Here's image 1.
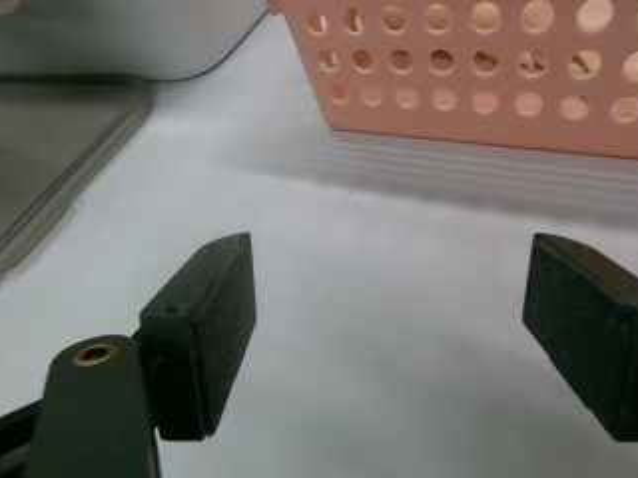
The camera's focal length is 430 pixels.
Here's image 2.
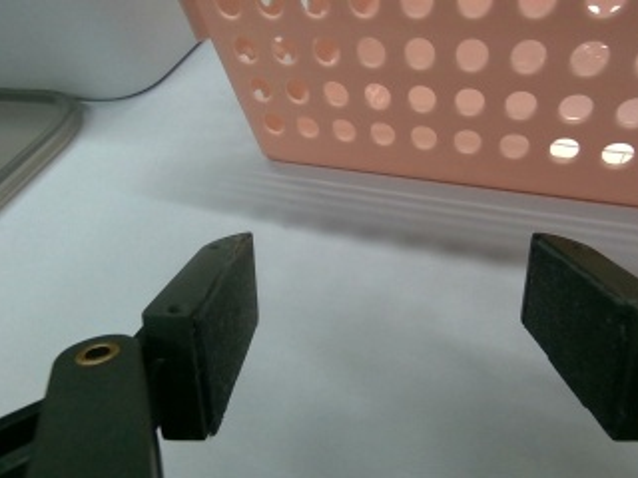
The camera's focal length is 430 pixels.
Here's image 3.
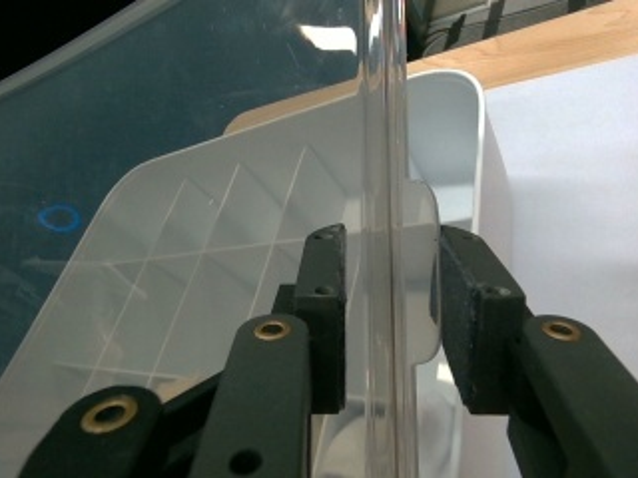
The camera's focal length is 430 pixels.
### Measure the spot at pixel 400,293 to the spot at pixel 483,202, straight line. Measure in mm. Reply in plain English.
The actual distance between the spot at pixel 400,293 and the spot at pixel 483,202 is close to 90 mm.

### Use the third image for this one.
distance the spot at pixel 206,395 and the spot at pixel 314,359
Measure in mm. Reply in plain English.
Straight-line distance, the spot at pixel 206,395 to the spot at pixel 314,359: 19 mm.

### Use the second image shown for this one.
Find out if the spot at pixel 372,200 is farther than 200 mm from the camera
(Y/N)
N

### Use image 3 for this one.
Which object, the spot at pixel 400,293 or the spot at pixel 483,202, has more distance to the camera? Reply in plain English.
In terms of distance to the camera, between the spot at pixel 400,293 and the spot at pixel 483,202 the larger belongs to the spot at pixel 483,202.

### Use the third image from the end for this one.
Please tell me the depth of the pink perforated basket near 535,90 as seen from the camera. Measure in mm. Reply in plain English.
In camera coordinates, the pink perforated basket near 535,90 has a depth of 139 mm.

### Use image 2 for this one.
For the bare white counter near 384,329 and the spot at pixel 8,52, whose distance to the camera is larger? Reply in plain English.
When the bare white counter near 384,329 and the spot at pixel 8,52 are compared by camera distance, the farther is the spot at pixel 8,52.

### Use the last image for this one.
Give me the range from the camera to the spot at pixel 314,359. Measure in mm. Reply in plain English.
Relative to the camera, the spot at pixel 314,359 sits at a depth of 77 mm.

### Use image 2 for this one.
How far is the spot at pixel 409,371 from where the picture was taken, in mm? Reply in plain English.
Relative to the camera, the spot at pixel 409,371 sits at a depth of 120 mm.

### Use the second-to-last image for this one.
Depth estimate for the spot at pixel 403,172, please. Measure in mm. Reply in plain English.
The z-distance from the camera to the spot at pixel 403,172 is 166 mm.

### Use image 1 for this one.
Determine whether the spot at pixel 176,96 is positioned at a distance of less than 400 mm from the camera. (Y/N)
Y

